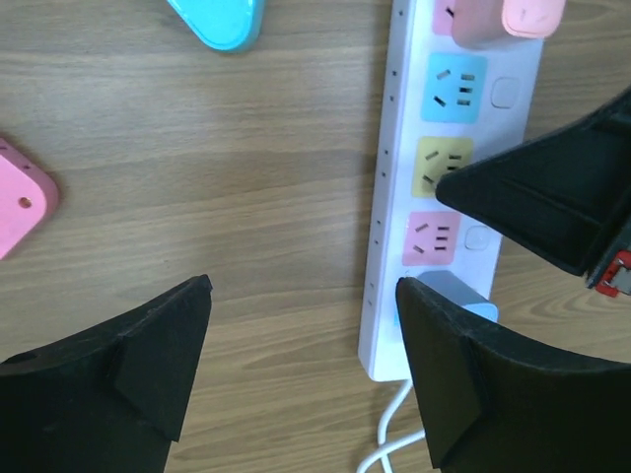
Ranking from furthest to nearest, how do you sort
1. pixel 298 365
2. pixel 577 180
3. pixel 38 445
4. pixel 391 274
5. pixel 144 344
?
1. pixel 298 365
2. pixel 391 274
3. pixel 577 180
4. pixel 144 344
5. pixel 38 445

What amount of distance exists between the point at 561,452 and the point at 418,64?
0.19 meters

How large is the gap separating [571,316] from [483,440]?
11.58 inches

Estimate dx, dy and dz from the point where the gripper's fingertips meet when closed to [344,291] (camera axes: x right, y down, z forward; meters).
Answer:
(0.024, 0.017, 0.115)

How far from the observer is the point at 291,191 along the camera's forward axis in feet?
0.77

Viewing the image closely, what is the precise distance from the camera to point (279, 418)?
0.29 meters

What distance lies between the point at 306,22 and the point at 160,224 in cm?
14.0

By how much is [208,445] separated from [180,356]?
209 mm

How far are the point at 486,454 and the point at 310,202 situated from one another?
18.1 centimetres

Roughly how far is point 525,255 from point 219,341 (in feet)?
0.75

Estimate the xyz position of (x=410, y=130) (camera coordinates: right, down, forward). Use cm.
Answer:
(4.9, -6.0, 20.6)

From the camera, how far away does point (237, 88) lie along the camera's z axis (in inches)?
8.31

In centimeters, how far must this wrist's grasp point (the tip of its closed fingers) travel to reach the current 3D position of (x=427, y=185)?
10.7

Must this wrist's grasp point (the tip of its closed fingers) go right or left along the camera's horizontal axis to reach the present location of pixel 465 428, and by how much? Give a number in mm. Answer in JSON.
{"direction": "right", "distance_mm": 38}

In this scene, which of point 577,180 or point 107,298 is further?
point 107,298

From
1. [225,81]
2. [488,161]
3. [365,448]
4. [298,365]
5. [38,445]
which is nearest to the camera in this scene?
[38,445]

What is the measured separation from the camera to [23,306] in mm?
228

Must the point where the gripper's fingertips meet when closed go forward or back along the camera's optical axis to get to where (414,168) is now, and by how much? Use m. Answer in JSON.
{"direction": "forward", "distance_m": 0.063}

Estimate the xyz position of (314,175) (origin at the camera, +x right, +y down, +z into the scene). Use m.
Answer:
(-0.003, -0.040, 0.235)

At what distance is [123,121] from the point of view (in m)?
0.21

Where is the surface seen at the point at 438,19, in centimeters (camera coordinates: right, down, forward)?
(5.9, -11.1, 19.0)

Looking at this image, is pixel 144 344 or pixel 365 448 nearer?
pixel 144 344

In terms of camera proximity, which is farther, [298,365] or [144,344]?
[298,365]

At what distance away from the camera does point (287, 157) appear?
0.23m

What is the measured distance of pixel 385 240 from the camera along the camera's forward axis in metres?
0.23

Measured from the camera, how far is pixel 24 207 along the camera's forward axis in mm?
197

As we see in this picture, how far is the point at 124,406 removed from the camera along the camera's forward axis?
0.280 ft
